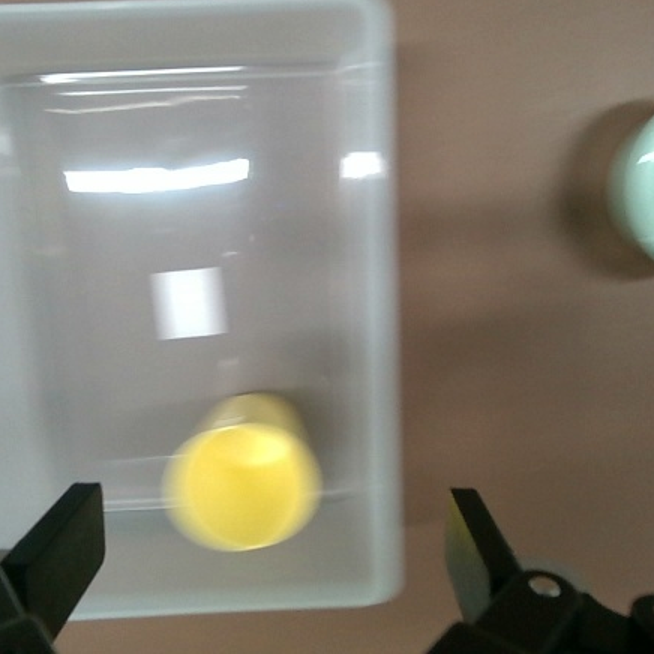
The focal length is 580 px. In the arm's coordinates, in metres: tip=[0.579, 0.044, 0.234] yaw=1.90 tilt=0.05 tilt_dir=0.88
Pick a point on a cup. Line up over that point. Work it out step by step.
Cup: at (243, 482)
Spot straight below the gripper: (289, 345)
Offset right in the picture ≈ -0.029 m
Offset up in the picture ≈ -0.073 m
Picture right, in the arm's axes = (cos(yaw), sin(yaw)) = (cos(1.90), sin(1.90)) = (-0.323, 0.946)
Picture up, in the arm's axes = (-sin(yaw), cos(yaw)) = (-0.946, -0.323)
Move = offset right × picture right + offset up × picture up = -0.029 × (-0.323, 0.946) + (-0.073) × (-0.946, -0.323) = (0.078, -0.004) m
Goal = tip + move = (0.579, 0.044) + (0.078, -0.004) = (0.657, 0.040) m
Distance to move = √(0.078² + (-0.004)²) = 0.078 m
Already lined up (within 0.02 m)? 0.078 ≥ 0.02, so no
